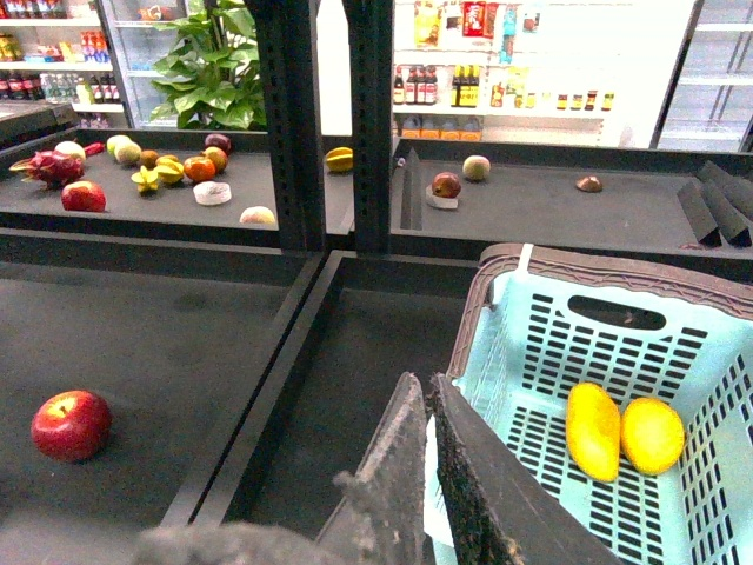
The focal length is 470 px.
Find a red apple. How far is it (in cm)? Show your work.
Location: (72, 424)
Opposite edges: (71, 391), (71, 462)
Size in pixels = 462 - 391 = 71 px
True size ≈ 8.5 cm
Depth = focal length · true size / size in pixels = 470 · 8.5 / 71 = 56.3 cm
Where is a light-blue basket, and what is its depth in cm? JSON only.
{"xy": [530, 340], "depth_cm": 62.2}
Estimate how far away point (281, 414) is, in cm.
60.7
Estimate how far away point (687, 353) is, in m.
0.547
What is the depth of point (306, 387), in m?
0.690
